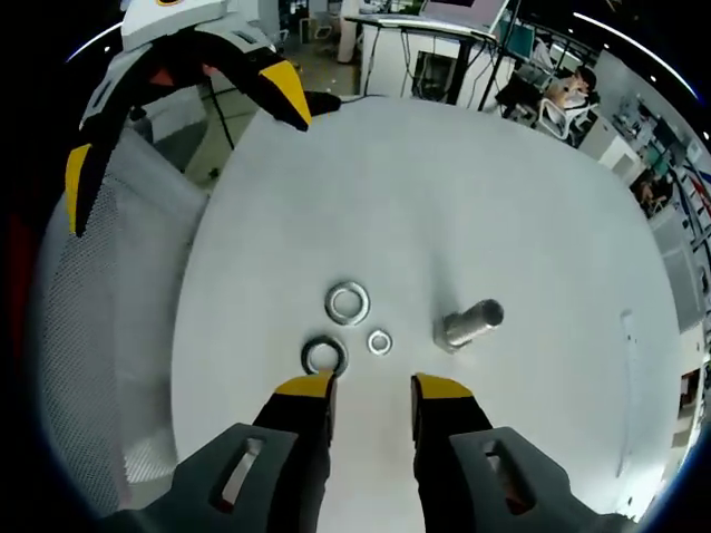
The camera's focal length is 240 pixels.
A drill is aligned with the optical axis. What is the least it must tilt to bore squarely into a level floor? 26 degrees
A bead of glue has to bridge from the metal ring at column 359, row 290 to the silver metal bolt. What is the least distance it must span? 53 mm
